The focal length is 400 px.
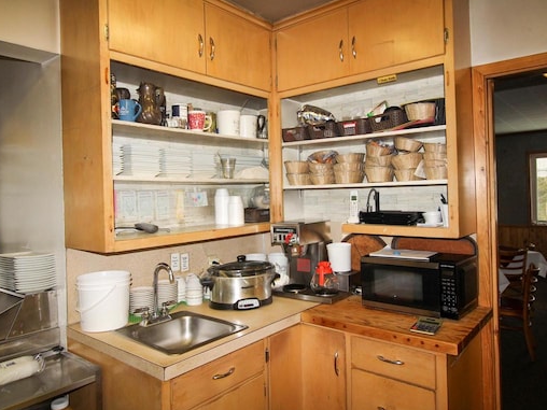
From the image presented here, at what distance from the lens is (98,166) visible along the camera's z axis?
180 centimetres

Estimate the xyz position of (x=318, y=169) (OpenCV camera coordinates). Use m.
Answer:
(0.28, -0.22, 2.54)

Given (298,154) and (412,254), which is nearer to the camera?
(412,254)

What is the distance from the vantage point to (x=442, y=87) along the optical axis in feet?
7.73

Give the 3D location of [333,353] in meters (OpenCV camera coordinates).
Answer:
(0.30, 0.75, 2.08)

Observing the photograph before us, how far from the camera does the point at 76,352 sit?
1.97 metres

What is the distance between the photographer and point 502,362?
372 centimetres

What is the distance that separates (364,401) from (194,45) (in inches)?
78.8

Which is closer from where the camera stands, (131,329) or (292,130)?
(131,329)

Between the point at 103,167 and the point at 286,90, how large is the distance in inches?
51.5

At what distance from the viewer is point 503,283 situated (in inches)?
154

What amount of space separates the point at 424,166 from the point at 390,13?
84cm

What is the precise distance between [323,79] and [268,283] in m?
1.26

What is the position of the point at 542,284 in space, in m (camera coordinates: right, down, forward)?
(4.43, 1.31, 6.84)

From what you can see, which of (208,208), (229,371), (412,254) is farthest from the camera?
(208,208)

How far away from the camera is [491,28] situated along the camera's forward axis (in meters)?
2.21

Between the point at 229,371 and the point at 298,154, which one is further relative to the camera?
the point at 298,154

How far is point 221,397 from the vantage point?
68.9 inches

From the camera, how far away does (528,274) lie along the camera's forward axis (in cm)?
362

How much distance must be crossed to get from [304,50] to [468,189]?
127 cm

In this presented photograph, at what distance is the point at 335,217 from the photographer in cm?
278

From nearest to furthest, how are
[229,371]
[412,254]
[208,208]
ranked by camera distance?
[229,371] → [412,254] → [208,208]

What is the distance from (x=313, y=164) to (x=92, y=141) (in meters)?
1.31
